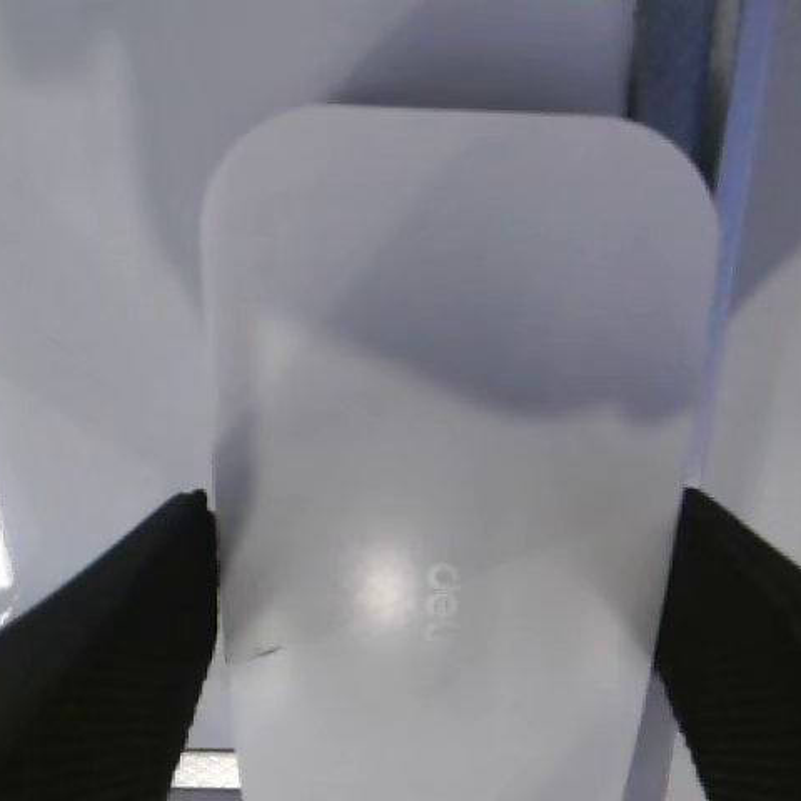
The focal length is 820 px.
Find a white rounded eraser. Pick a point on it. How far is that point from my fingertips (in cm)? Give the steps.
Where the fingertips would meet: at (429, 541), depth ≈ 12.1 cm
White rounded eraser: at (449, 451), depth ≈ 10.3 cm
Forward = object depth - fingertip depth = 10.3 - 12.1 = -1.8 cm
Right of the fingertips ≈ 0.3 cm
Down from the fingertips ≈ -1.5 cm
Total distance = √(forward² + right² + down²) = √((-1.8)² + 0.3² + (-1.5)²) = 2.4 cm
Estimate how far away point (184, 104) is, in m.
0.124
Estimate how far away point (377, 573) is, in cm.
11.0
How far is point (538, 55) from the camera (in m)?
0.118
